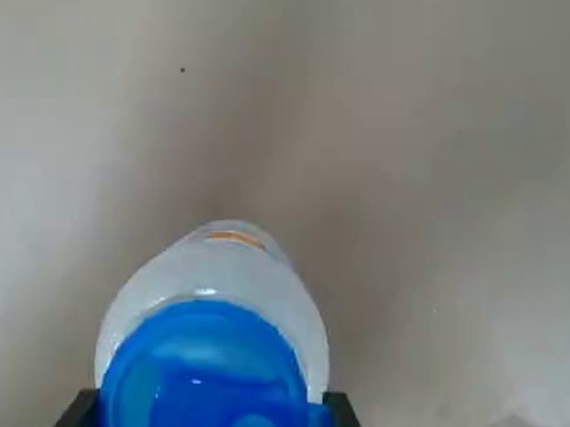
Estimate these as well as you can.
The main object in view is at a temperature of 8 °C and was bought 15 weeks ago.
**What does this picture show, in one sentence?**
It shows a whitish container with a blue lid between dark gripper tips, above a plain beige-grey surface.

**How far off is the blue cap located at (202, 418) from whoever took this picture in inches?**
5.2 inches

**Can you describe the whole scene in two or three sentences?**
A whitish, translucent bottle-like container with a bright blue lid is seen from above at the bottom of the view, with dark gripper tips on either side of it. The plain beige-grey surface behind it is mostly empty, with soft shadows and a tiny dark speck near the top.

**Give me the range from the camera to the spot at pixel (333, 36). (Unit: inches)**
14.6 inches

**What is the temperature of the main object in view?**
8 °C

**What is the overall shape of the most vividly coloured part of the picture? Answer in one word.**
Round

